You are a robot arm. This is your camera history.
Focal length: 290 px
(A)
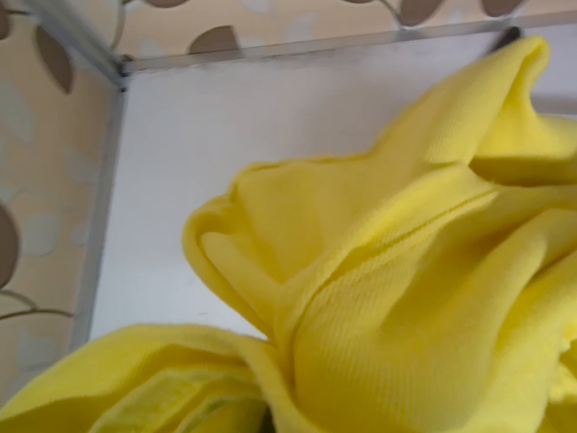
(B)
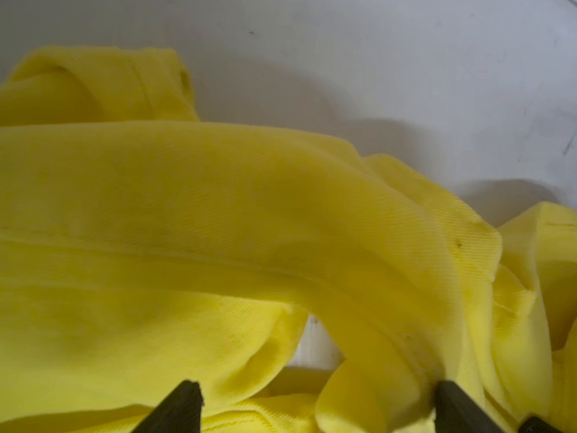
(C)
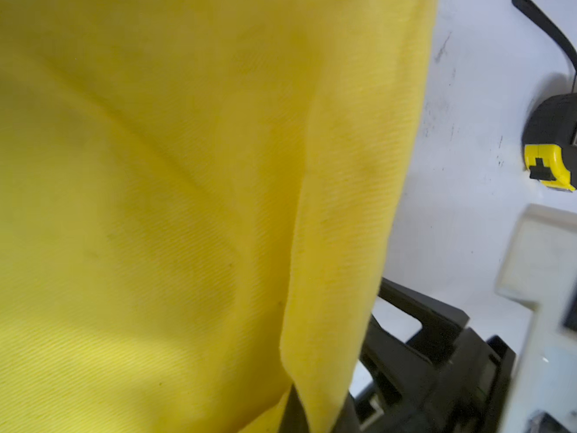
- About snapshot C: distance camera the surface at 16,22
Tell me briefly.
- 11.3 cm from the camera.
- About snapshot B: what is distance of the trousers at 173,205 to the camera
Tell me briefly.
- Somewhere near 10.1 cm.
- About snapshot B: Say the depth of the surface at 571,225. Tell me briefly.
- Close to 18.9 cm.
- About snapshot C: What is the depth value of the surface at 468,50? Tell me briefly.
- I'd say 20.7 cm.
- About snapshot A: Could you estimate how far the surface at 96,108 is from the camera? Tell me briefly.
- It's about 56.8 cm away.
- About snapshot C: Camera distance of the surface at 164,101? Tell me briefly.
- Approximately 12.9 cm.
